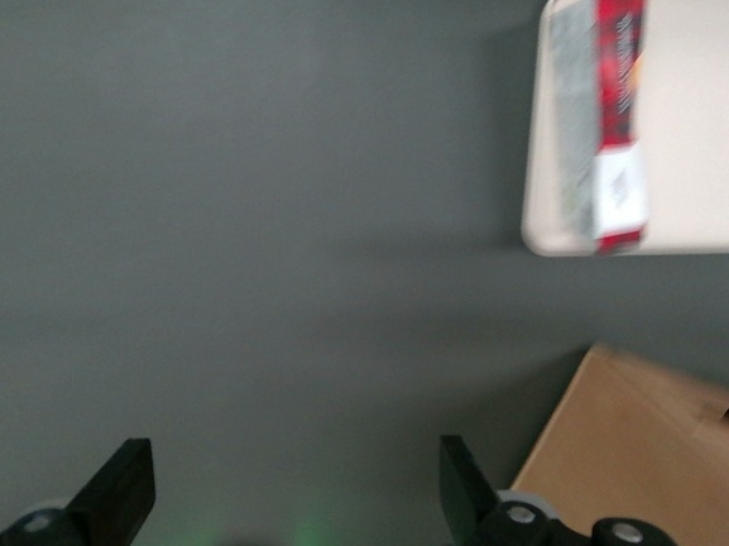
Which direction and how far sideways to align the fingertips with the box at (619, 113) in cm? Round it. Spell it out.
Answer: right twenty-six centimetres
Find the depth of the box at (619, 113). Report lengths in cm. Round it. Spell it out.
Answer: forty-two centimetres
